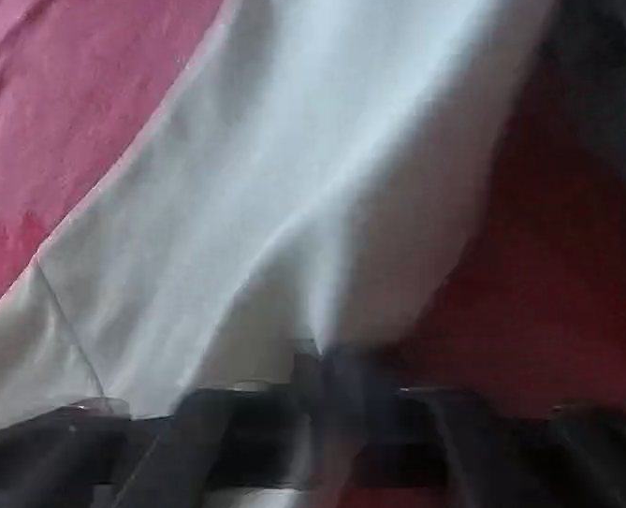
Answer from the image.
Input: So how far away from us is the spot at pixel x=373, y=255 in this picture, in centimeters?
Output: 12.5
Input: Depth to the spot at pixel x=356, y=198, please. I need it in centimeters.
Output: 12.2
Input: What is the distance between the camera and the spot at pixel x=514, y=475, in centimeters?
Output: 7.4
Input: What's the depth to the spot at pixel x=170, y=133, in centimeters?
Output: 22.7
